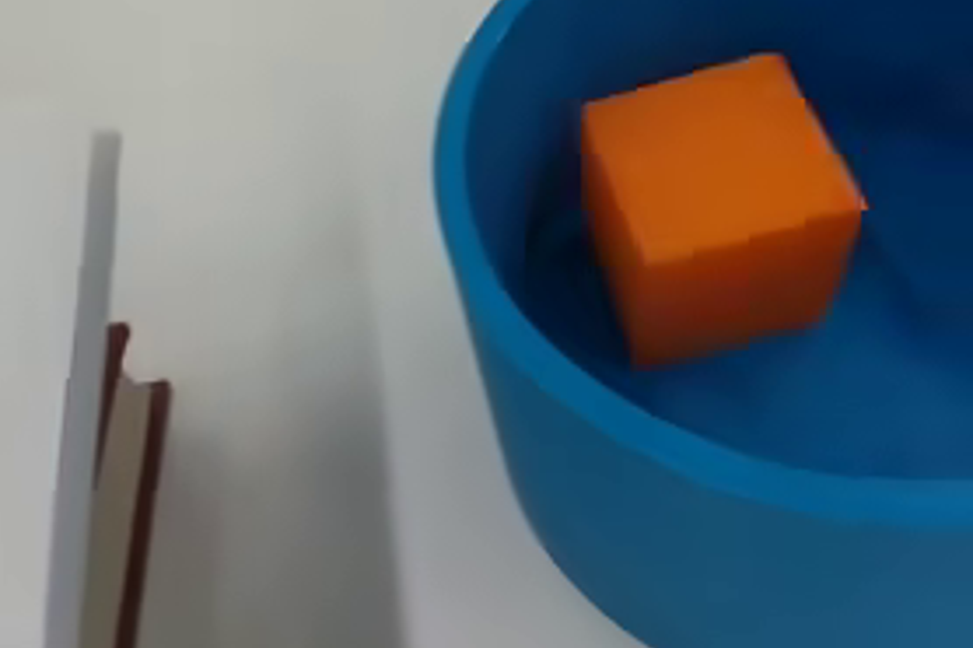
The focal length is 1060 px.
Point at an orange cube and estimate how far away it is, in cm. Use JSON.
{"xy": [715, 201], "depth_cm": 25.0}
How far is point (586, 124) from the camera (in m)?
0.268
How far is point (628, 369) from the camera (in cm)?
28.9
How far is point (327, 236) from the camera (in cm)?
34.7
